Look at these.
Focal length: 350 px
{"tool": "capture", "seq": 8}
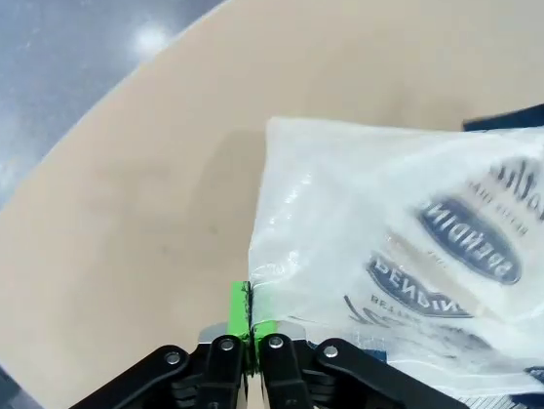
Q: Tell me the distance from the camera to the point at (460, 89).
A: approximately 40.2 cm
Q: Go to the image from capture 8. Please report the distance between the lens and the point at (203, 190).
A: approximately 37.2 cm
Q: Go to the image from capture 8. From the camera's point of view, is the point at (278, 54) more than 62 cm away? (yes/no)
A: no
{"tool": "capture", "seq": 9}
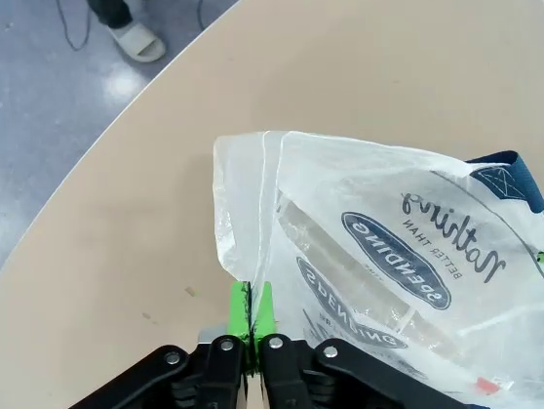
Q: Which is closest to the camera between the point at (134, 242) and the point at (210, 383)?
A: the point at (210, 383)
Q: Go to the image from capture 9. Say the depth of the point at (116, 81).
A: approximately 119.7 cm
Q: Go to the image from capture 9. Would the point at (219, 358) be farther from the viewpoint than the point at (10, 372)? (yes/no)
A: no
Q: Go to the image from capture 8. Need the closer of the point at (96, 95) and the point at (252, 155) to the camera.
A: the point at (252, 155)
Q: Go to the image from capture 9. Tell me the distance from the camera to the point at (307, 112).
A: approximately 39.7 cm
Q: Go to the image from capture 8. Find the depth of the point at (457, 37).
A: approximately 39.3 cm
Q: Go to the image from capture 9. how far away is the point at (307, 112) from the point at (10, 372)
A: approximately 51.4 cm
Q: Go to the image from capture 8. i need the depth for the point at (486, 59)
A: approximately 40.4 cm
